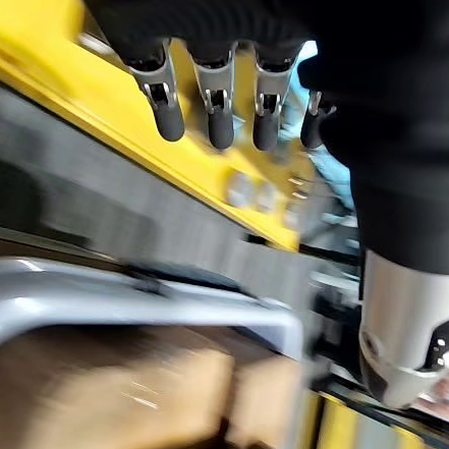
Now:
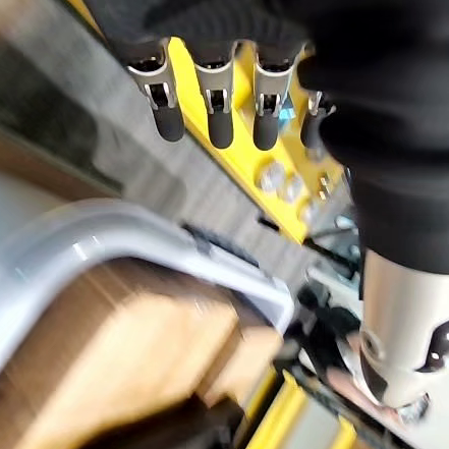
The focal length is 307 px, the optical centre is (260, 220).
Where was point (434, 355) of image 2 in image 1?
on the gripper
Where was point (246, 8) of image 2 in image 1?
on the gripper
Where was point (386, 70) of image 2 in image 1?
on the gripper
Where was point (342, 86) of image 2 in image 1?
on the gripper
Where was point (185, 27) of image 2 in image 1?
on the gripper
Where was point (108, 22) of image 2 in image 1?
on the gripper
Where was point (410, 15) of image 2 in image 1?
on the gripper
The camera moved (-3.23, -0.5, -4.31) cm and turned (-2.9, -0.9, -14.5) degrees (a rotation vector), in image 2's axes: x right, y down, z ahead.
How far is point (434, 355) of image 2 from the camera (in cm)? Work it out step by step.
Same point in image 1: it moves with the camera, so can't triangulate
Estimated depth ~ 11.2 cm
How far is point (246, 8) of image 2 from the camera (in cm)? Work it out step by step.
Same point in image 1: it moves with the camera, so can't triangulate
Estimated depth ~ 6.7 cm
